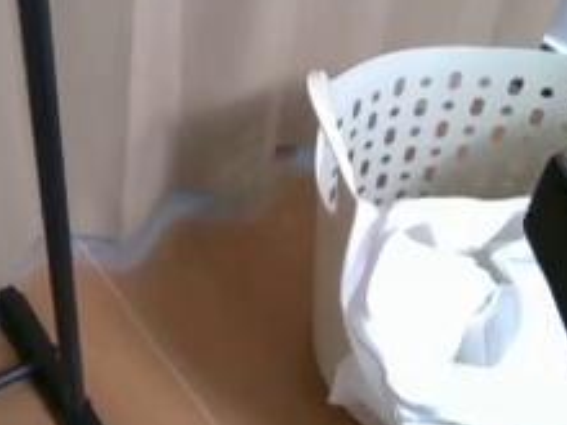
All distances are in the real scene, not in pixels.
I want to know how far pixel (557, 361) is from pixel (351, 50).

62.5 centimeters.

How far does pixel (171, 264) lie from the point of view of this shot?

113.0 centimeters.

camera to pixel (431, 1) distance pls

123.6 centimeters.

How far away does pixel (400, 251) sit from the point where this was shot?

69.3 centimeters.

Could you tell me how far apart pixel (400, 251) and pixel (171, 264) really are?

50.2 centimeters.

